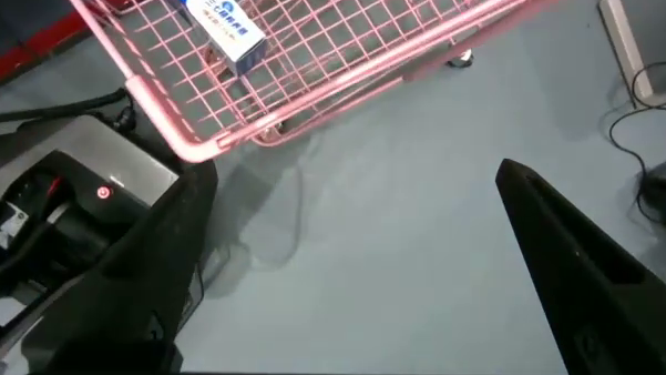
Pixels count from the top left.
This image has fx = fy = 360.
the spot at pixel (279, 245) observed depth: 1.02 m.
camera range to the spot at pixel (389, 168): 1.02 m.
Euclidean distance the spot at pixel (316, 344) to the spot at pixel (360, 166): 0.53 m.
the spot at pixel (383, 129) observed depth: 1.01 m.
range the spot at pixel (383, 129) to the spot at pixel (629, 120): 0.72 m.
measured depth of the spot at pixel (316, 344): 1.06 m.
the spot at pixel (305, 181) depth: 1.01 m.
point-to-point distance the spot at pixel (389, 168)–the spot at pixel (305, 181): 0.24 m.
